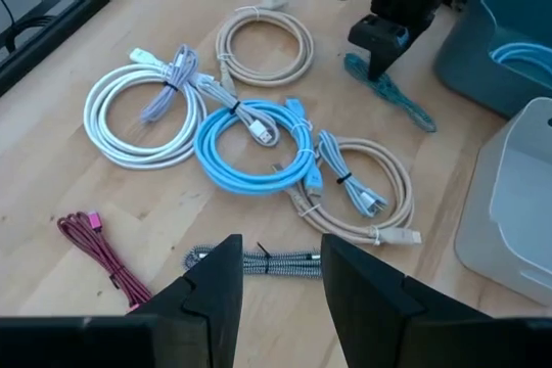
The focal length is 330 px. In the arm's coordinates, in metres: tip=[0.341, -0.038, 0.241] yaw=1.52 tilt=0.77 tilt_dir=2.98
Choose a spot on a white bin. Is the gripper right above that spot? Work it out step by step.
White bin: pixel (514, 255)
Where the gripper would land: (236, 304)
Gap right in the image ~ 0.242 m
Gap up in the image ~ 0.034 m
Image right, in the arm's axes = (cos(yaw), sin(yaw)) = (cos(1.52), sin(1.52)) = (0.051, 0.999)
Image up, in the arm's axes = (-sin(yaw), cos(yaw)) = (-0.999, 0.051)
Move = gap right * image right + gap up * image up = 0.242 * (0.051, 0.999) + 0.034 * (-0.999, 0.051) = (-0.022, 0.243) m
Goal = tip + move = (0.341, -0.038) + (-0.022, 0.243) = (0.319, 0.205) m
Distance to move = sqrt((-0.022)**2 + 0.243**2) = 0.244 m
Lined up (within 0.02 m)? 0.244 >= 0.02, so no
